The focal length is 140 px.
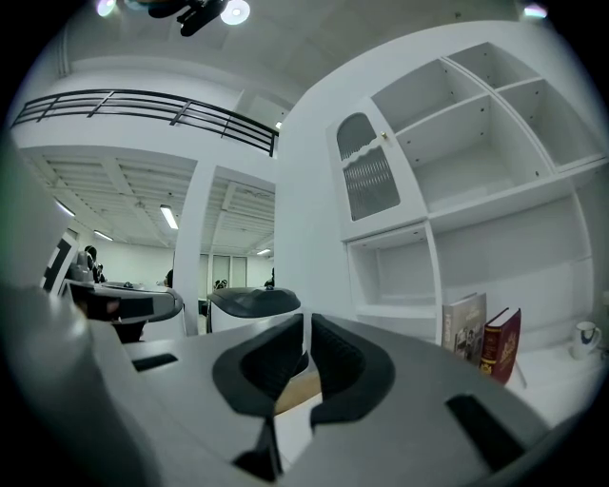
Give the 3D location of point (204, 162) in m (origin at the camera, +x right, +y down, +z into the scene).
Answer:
(-1.168, -0.928, 1.296)

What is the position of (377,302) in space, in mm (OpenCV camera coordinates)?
(313, 264, 579)

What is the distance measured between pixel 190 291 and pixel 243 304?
0.833m

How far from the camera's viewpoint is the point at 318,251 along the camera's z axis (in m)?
1.047

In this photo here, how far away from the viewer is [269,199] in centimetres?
263.4

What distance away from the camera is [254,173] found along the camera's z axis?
1697 mm

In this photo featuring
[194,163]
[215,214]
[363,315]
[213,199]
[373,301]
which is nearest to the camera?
[363,315]

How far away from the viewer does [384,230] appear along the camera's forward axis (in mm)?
417

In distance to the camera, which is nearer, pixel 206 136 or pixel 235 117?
pixel 206 136

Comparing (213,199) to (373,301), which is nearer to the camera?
(373,301)

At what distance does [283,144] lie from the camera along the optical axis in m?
1.930

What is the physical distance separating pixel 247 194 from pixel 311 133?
161.0 centimetres

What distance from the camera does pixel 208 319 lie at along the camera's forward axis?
70.4 centimetres

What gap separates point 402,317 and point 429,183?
1.835 feet

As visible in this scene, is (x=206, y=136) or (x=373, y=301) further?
(x=206, y=136)

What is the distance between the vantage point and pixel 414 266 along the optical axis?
523 millimetres

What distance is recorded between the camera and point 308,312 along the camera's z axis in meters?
1.060

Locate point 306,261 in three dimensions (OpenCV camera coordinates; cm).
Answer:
(-0.2, 13.9, 114.9)

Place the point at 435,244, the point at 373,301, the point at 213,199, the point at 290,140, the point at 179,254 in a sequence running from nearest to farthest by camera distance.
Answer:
1. the point at 435,244
2. the point at 373,301
3. the point at 179,254
4. the point at 290,140
5. the point at 213,199

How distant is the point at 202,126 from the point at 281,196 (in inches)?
67.58

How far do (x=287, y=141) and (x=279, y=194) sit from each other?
2.800 feet

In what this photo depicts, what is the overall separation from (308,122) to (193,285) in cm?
209.0

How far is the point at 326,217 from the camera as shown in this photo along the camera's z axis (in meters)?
1.010
